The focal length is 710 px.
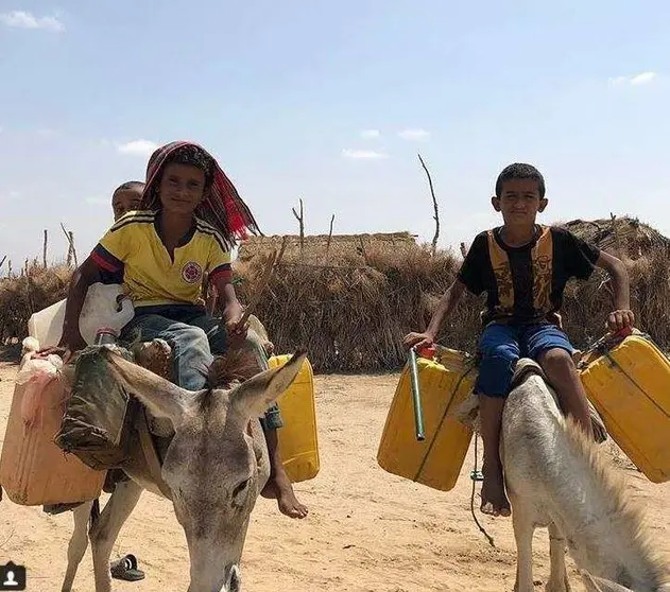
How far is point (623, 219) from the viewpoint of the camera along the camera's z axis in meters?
17.4

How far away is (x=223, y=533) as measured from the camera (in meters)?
2.60

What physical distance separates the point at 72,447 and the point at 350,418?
319 inches

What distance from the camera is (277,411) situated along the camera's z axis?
3.52 metres

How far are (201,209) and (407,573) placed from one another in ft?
9.82

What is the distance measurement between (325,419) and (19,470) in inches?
303

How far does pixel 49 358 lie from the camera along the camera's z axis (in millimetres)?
3516

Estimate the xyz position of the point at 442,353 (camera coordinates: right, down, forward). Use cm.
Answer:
(69, 37, 454)

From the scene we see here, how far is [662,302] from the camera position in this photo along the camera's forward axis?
16.3 m

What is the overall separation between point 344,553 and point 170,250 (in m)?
2.91

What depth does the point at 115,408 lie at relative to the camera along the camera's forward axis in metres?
3.15

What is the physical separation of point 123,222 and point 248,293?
11228mm

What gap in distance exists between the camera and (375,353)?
1588 centimetres

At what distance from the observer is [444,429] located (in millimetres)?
4367

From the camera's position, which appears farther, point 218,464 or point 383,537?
point 383,537

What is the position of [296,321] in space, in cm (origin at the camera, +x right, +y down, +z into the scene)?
(-85, 58, 1577)

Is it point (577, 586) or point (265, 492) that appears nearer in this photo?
point (265, 492)

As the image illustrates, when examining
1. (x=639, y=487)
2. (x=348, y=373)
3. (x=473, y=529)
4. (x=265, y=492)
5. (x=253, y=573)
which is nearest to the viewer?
(x=265, y=492)

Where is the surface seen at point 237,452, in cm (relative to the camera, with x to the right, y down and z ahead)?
(-37, 60, 270)

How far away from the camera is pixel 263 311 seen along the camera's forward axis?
15.9 m

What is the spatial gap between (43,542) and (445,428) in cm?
333

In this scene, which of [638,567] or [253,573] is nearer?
[638,567]

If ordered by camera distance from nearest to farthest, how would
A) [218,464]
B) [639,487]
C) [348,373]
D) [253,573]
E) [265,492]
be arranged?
[218,464], [265,492], [253,573], [639,487], [348,373]
